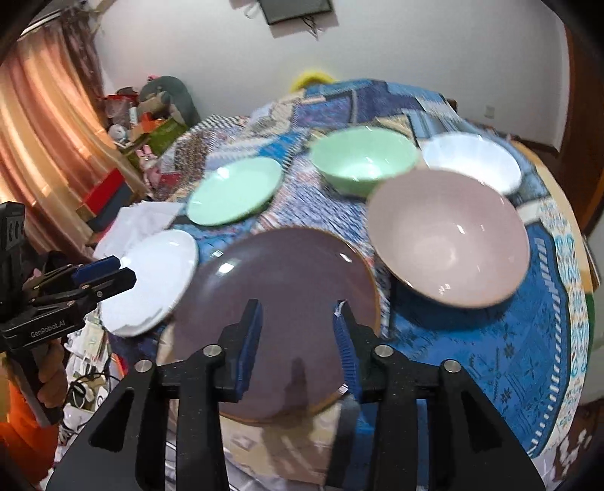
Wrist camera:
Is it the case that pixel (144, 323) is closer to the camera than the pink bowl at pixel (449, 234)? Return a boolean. False
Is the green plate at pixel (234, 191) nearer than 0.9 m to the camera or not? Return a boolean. True
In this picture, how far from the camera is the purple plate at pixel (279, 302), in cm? 21.1 cm.
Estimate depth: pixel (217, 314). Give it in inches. 8.6 in.
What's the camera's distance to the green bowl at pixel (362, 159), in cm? 32.8 cm.
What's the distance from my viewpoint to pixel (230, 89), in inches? 51.9 in.
